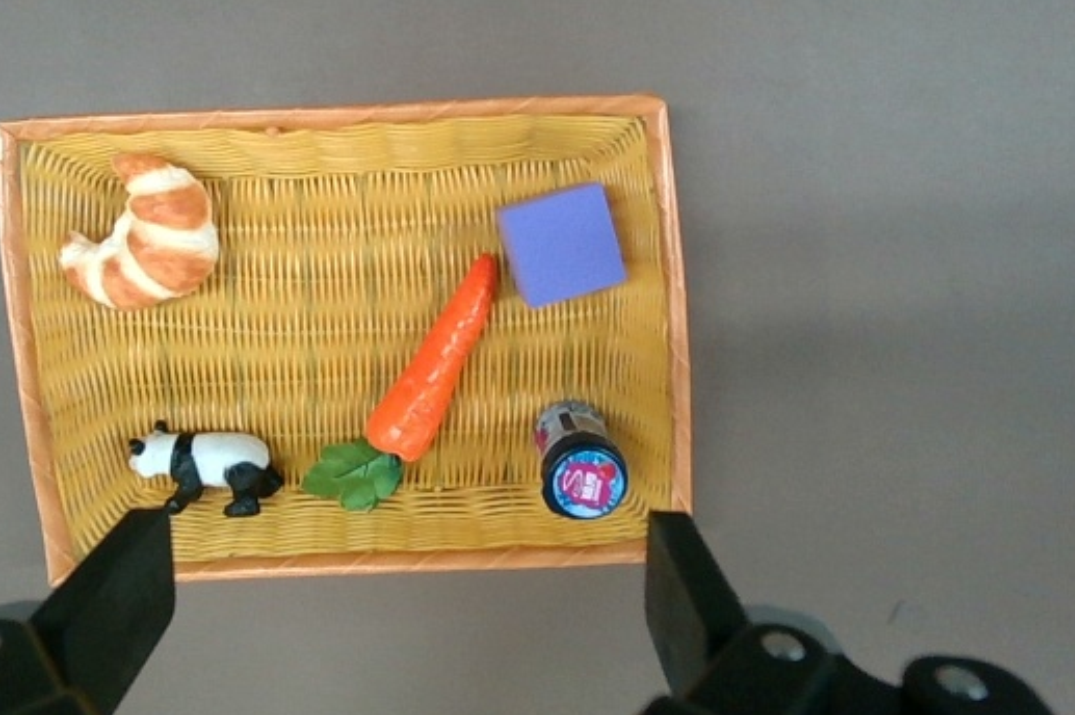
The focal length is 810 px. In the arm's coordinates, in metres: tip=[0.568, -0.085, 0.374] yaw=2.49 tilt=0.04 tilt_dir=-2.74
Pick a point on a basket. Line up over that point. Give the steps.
Basket: pixel (354, 213)
Spot straight below the gripper: (434, 323)
Offset right in the picture ≈ -0.051 m
Offset up in the picture ≈ 0.070 m
Picture right, in the arm's axes = (cos(yaw), sin(yaw)) = (cos(2.49), sin(2.49)) = (-0.795, 0.606)
Picture up, in the arm's axes = (-sin(yaw), cos(yaw)) = (-0.606, -0.795)
Move = offset right · picture right + offset up · picture up = -0.051 · (-0.795, 0.606) + 0.070 · (-0.606, -0.795) = (-0.002, -0.087) m
New position = tip + move = (0.568, -0.085) + (-0.002, -0.087) = (0.566, -0.172) m
Distance to move = √((-0.002)² + (-0.087)²) = 0.087 m
Already lined up (within 0.02 m)? 0.087 ≥ 0.02, so no
